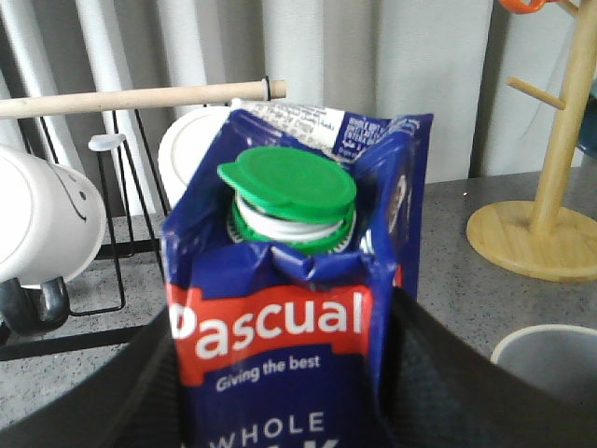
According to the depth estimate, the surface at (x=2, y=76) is 44.6 centimeters from the camera.
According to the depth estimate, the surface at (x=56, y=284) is 31.3 centimeters from the camera.
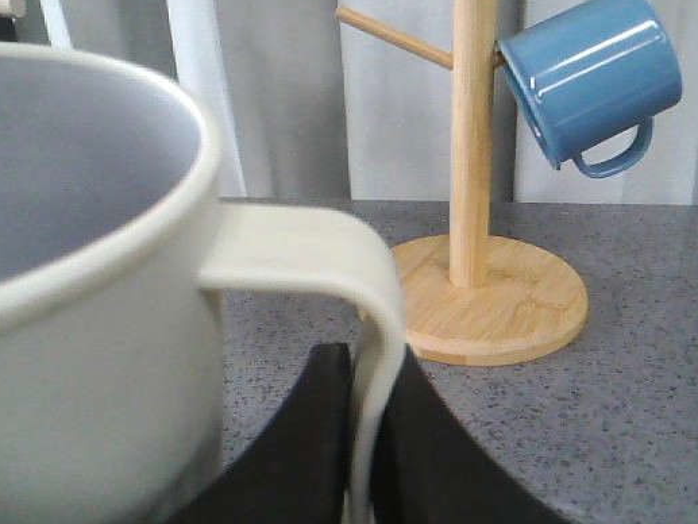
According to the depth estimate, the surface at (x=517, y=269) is 39.9 centimeters from the camera.
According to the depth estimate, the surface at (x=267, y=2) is 50.4 centimeters from the camera.
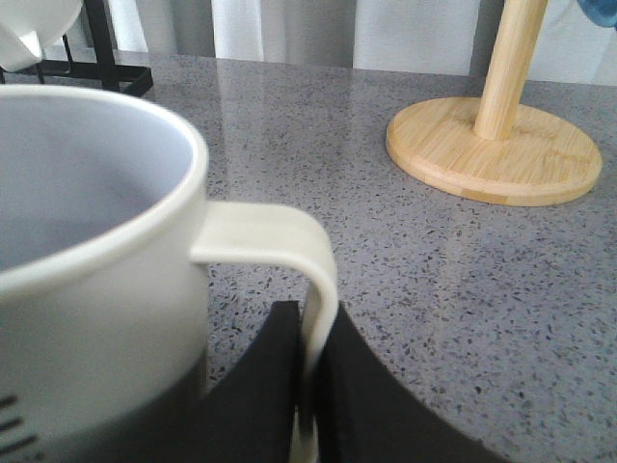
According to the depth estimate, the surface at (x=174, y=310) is 7.8 centimeters from the camera.
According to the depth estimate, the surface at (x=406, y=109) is 34.2 centimeters from the camera.
